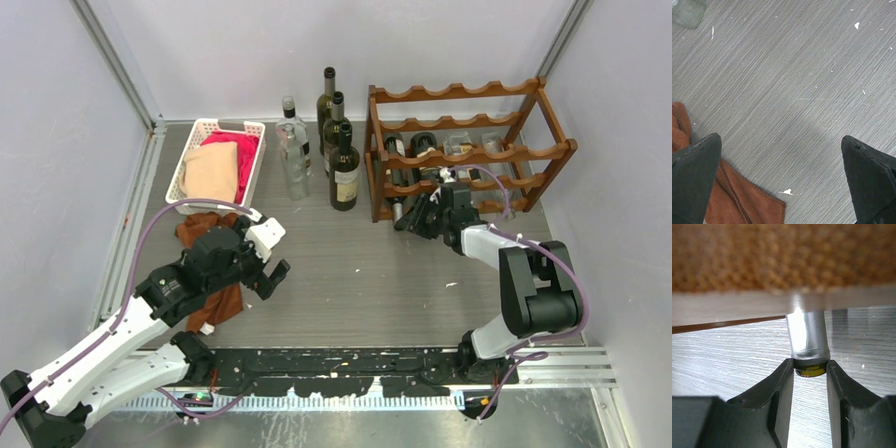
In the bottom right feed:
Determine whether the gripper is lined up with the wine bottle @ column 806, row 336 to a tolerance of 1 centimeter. No.
